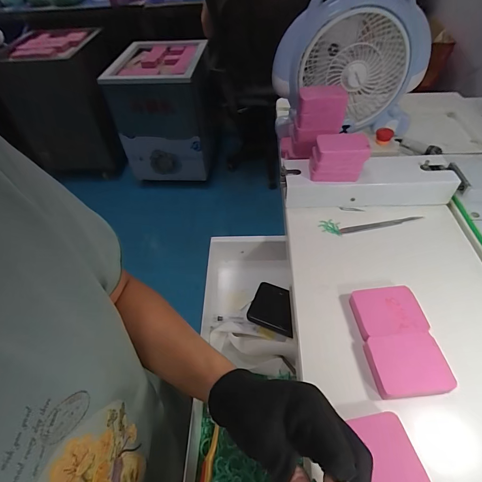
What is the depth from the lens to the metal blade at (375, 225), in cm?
45.6
